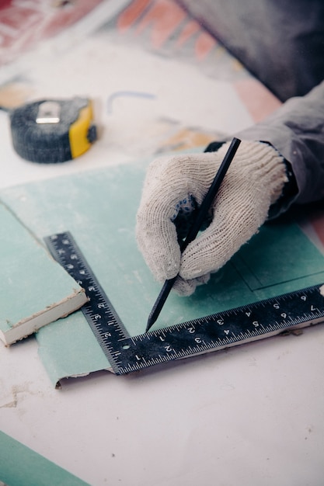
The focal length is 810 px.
| camera-nearest of the black pencil at (195, 227) and the tape measure at (53, 130) | black pencil |
| the black pencil at (195, 227) tip-to-tip length (millimetres) | 169 |
| object width the tape measure at (53, 130) (millimetres) | 85 |
| gripper opening for the white knit glove at (226, 210) (millimetres) | 96 |
